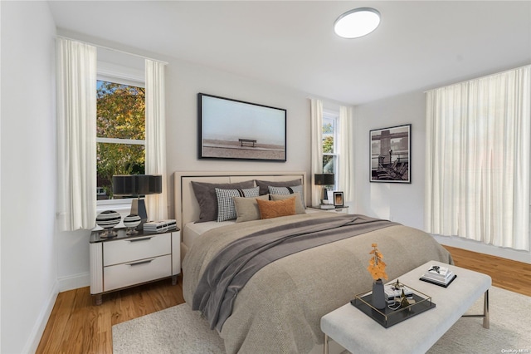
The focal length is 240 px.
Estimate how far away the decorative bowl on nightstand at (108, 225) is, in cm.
234.2
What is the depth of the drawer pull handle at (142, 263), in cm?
239.5
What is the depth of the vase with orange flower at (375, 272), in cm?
130.1
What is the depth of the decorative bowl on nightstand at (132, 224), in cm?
243.9
